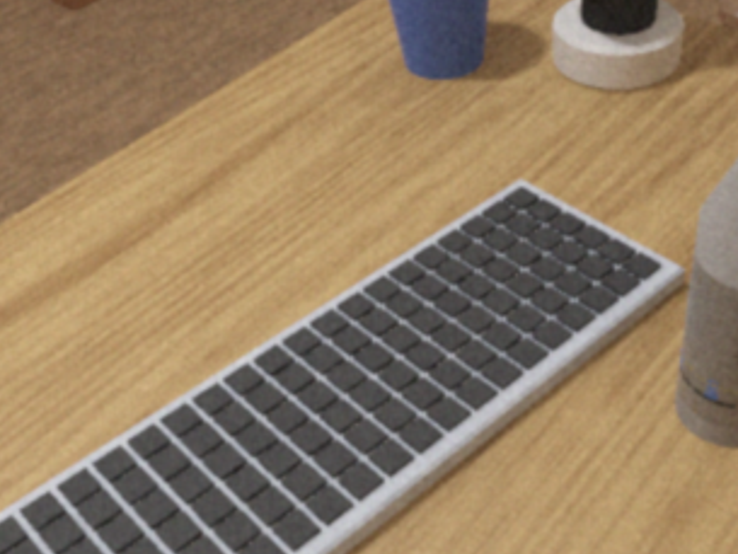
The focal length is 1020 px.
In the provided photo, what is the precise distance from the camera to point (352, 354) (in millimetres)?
542

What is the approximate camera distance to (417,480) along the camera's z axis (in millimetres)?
477

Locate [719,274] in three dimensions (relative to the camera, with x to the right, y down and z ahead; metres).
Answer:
(0.150, -0.001, 0.421)

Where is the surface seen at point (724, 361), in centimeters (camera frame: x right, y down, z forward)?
(16.2, 3.8, 44.7)

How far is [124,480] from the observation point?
1.622ft

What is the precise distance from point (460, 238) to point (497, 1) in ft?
1.094

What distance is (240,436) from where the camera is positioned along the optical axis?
506 mm

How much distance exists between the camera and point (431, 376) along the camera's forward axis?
52.1cm

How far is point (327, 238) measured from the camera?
643 mm

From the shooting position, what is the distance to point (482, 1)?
2.417ft

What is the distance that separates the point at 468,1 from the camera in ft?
2.379
